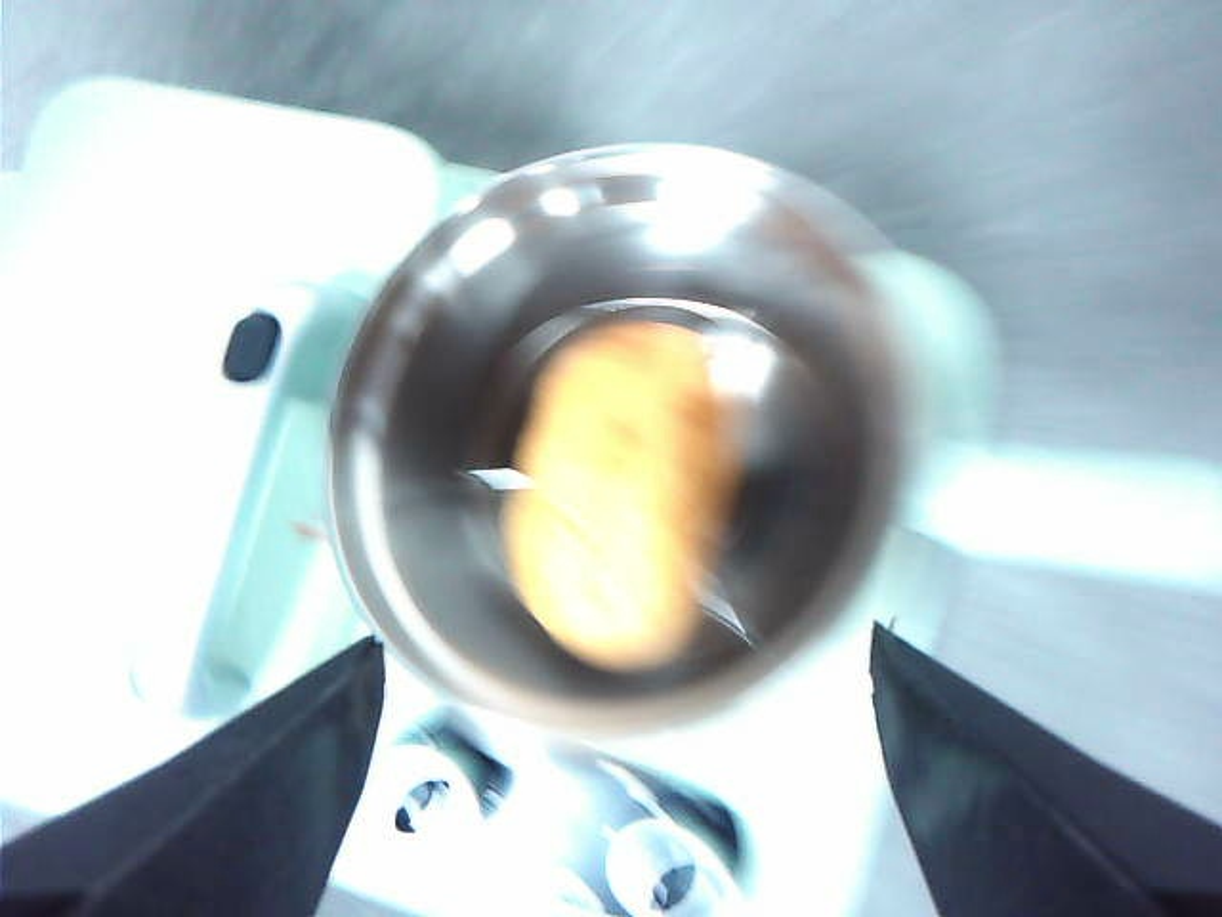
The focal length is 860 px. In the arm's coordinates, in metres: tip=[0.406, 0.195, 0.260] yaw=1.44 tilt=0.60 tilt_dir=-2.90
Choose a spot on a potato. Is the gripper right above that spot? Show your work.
Potato: at (625, 444)
Spot straight below the gripper: (721, 643)
Gap right in the image ≈ -0.022 m
Gap up in the image ≈ 0.050 m
Image right, in the arm's axes = (cos(yaw), sin(yaw)) = (cos(1.44), sin(1.44)) = (0.130, 0.991)
Image up, in the arm's axes = (-sin(yaw), cos(yaw)) = (-0.991, 0.130)
Move = gap right * image right + gap up * image up = -0.022 * (0.130, 0.991) + 0.050 * (-0.991, 0.130) = (-0.052, -0.015) m
New position = tip + move = (0.406, 0.195) + (-0.052, -0.015) = (0.354, 0.180) m
Distance to move = sqrt((-0.052)^2 + (-0.015)^2) = 0.054 m
Lined up (within 0.02 m)? 0.054 >= 0.02, so no
